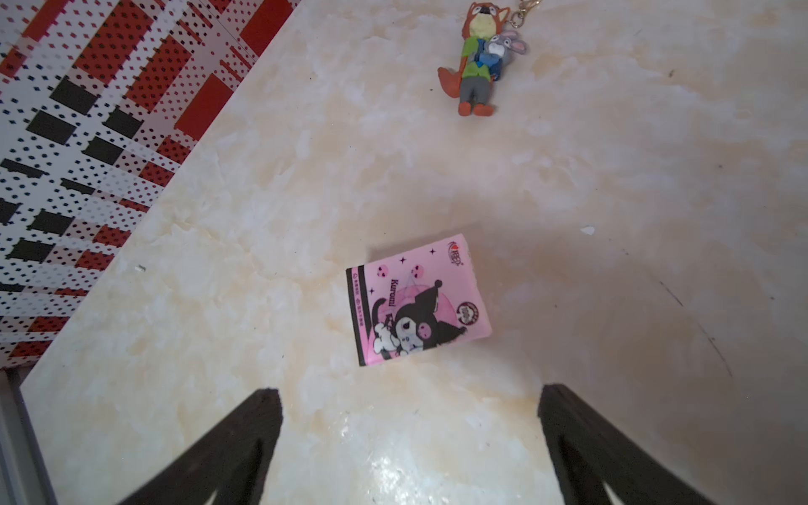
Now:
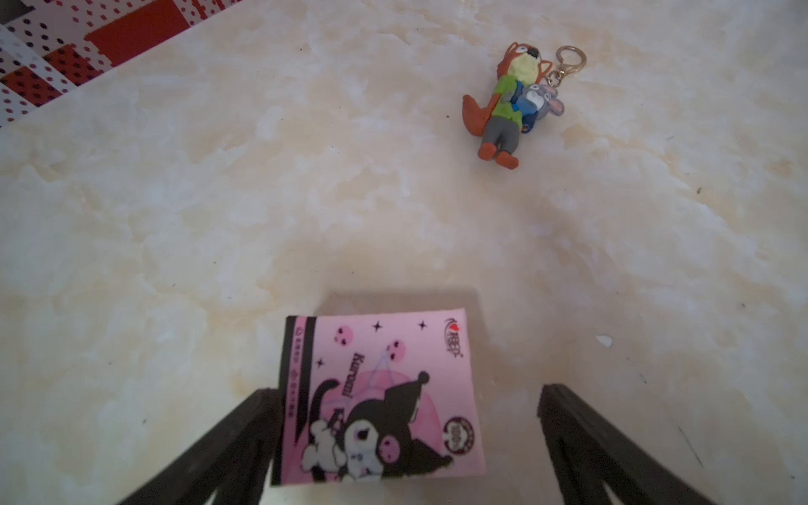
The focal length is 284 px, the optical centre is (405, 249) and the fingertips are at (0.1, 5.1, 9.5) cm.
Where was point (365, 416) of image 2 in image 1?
[406, 315]
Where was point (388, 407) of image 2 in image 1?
[419, 306]
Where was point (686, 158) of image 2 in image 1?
[656, 47]
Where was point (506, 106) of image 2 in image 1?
[472, 65]
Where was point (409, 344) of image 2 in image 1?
[425, 265]
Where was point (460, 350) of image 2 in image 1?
[460, 261]
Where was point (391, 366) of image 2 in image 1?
[416, 281]
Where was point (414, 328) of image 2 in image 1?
[427, 254]
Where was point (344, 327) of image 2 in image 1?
[381, 266]
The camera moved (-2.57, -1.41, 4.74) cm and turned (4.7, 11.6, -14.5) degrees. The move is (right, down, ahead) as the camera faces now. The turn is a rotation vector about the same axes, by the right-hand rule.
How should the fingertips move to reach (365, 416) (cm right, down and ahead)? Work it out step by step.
In image 1: (406, 315)
Lens distortion: small
With the camera's turn undone = (406, 315) rotated by (-4.7, -11.6, 14.5) degrees = (327, 333)
Disparity in y = 333 - 416 = -83 px
Pixels from centre = 333 - 249 = 84 px
Depth = (focal length * move down - pixels from centre * move ahead) / disparity = (284 * (-1.41) - 84 * 4.74) / (-83) = (-400.44 - 398.16) / (-83) = -798.6 / (-83) = 9.6 cm
Right of the camera: about -1.3 cm
Down from the camera: about 5.3 cm
Offset = (right, down, depth) - fingertips = (-1.3, 5.3, 9.6) - (0.1, 5.1, 9.5) = (-1.4, 0.2, 0.1) cm
Between the fingers? yes
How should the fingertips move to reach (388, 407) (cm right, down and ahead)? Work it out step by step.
In image 1: (419, 306)
Lens distortion: small
With the camera's turn undone = (419, 306) rotated by (-4.7, -11.6, 14.5) degrees = (343, 326)
Disparity in y = 326 - 407 = -81 px
Pixels from centre = 326 - 249 = 77 px
Depth = (focal length * move down - pixels from centre * move ahead) / disparity = (284 * (-1.41) - 77 * 4.74) / (-81) = (-400.44 - 364.98) / (-81) = -765.42 / (-81) = 9.4 cm
Right of the camera: about -0.6 cm
Down from the camera: about 4.9 cm
Offset = (right, down, depth) - fingertips = (-0.6, 4.9, 9.4) - (0.1, 5.1, 9.5) = (-0.7, -0.2, -0.1) cm
Between the fingers? yes
